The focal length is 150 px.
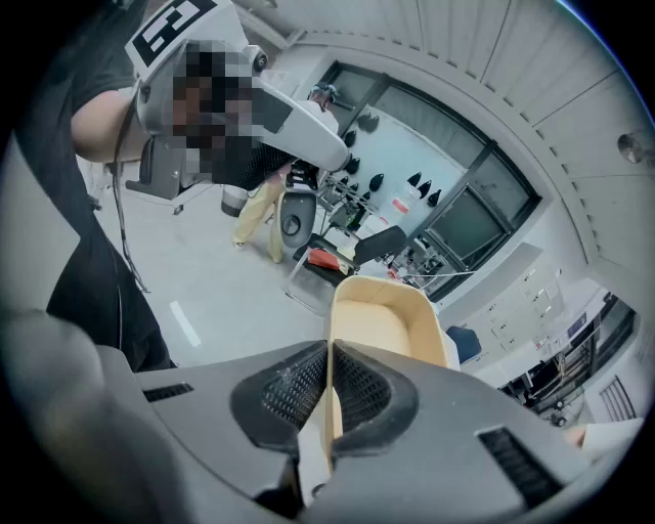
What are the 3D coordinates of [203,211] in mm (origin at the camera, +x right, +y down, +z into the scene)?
(-1730, -734, 1736)

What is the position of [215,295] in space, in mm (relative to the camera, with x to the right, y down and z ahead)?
(-1029, 279, 1215)

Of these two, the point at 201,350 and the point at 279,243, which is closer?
the point at 201,350

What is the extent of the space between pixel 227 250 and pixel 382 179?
7.927 feet

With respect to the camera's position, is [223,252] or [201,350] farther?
[223,252]

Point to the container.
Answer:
[381, 325]

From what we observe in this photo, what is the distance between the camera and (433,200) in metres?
1.95

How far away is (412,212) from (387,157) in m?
0.98

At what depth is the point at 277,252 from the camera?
171.2 cm

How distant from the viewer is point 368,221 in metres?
1.84

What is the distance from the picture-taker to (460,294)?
187.0 centimetres

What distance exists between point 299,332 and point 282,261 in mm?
878

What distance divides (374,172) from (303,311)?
233.7 centimetres

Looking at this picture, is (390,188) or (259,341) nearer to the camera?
(259,341)

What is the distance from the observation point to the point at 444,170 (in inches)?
69.25

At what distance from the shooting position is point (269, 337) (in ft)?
4.02

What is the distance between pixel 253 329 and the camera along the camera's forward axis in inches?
47.34

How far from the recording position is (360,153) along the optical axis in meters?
2.25
